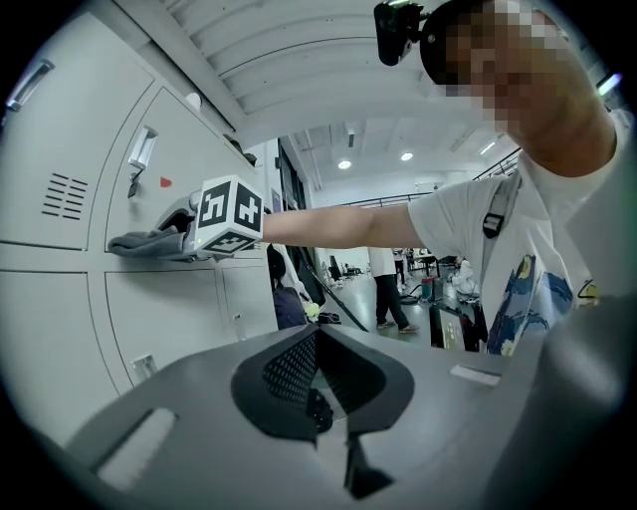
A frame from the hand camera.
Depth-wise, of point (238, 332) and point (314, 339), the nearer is point (314, 339).
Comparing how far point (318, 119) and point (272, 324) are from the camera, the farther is point (318, 119).
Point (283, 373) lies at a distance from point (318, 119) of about 1713 mm.
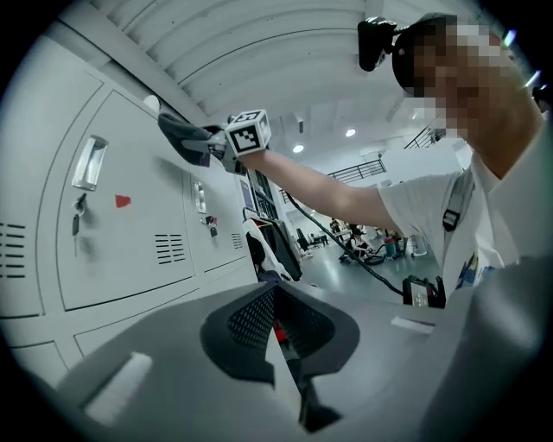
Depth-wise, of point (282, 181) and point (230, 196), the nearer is point (282, 181).
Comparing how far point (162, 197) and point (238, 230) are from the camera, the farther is point (238, 230).
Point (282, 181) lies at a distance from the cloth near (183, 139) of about 250 mm.
